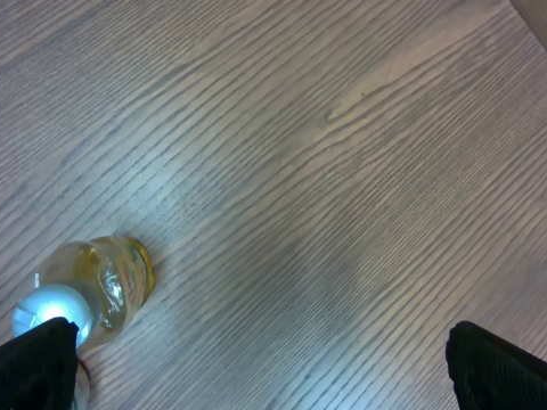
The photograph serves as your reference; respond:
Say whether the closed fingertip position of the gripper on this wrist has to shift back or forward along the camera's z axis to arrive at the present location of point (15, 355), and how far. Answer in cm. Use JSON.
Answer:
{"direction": "back", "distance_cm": 2.3}

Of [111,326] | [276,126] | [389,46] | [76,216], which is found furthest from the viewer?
[389,46]

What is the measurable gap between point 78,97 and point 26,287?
0.539 ft

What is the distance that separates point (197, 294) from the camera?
0.324 meters

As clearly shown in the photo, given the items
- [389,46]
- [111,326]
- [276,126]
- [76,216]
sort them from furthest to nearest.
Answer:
[389,46] > [276,126] > [76,216] > [111,326]

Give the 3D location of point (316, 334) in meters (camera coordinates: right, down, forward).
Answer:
(0.040, 0.120, 0.343)

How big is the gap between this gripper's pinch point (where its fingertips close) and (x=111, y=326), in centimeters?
14.0

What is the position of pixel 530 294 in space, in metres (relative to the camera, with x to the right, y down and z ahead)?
(0.271, 0.095, 0.388)

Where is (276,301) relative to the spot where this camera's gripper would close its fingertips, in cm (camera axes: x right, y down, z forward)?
(0.3, 5.3, 24.2)

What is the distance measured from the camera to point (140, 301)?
277mm

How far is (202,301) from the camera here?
0.325 m

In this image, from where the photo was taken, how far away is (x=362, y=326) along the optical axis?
0.352 meters

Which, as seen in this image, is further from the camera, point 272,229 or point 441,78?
point 441,78

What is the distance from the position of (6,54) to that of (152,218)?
183 mm

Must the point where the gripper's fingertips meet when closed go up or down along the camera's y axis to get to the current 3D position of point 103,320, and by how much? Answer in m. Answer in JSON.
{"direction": "down", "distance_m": 0.023}

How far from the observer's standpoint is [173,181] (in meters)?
0.326

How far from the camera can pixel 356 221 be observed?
35.6 centimetres

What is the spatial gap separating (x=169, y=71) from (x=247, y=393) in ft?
0.973

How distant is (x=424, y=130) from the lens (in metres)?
0.375

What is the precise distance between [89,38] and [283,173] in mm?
207

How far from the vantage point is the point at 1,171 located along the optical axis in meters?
0.300

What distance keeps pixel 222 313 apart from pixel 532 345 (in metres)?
0.326

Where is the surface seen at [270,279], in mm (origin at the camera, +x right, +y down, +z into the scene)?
(-3, 68, 337)

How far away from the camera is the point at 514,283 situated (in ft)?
1.265

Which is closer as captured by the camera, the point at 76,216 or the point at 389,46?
the point at 76,216

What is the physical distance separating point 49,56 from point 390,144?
0.319 m
